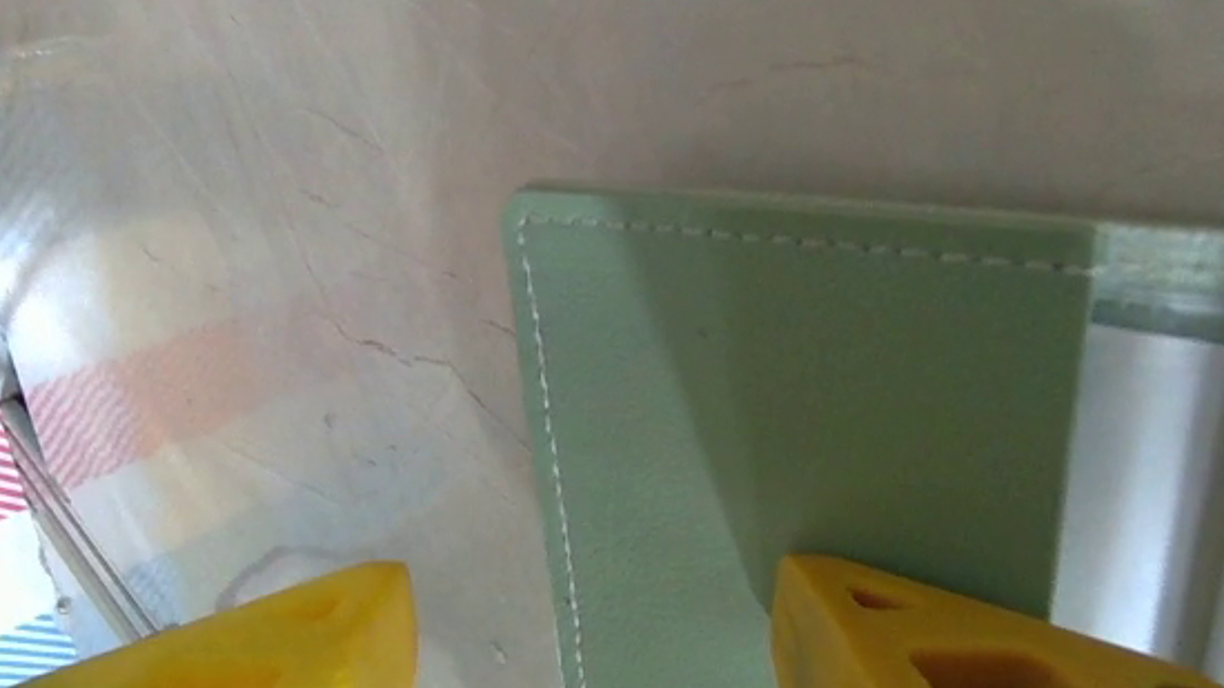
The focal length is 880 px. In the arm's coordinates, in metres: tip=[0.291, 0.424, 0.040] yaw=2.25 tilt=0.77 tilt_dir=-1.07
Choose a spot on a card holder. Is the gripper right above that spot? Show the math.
Card holder: pixel (813, 408)
Where the gripper would land: (680, 542)
Error right in the image: about 0.016 m
Error up in the image: about 0.023 m
Image right, in the arm's axes = (cos(yaw), sin(yaw)) = (cos(2.25), sin(2.25)) = (-0.628, 0.778)
Image up, in the arm's axes = (-sin(yaw), cos(yaw)) = (-0.778, -0.628)
Move = error right * image right + error up * image up = 0.016 * (-0.628, 0.778) + 0.023 * (-0.778, -0.628) = (-0.028, -0.002) m
Target = tip + move = (0.291, 0.424) + (-0.028, -0.002) = (0.263, 0.422) m
Distance to move = sqrt((-0.028)^2 + (-0.002)^2) = 0.028 m
Lined up (within 0.02 m)? 0.028 >= 0.02, so no
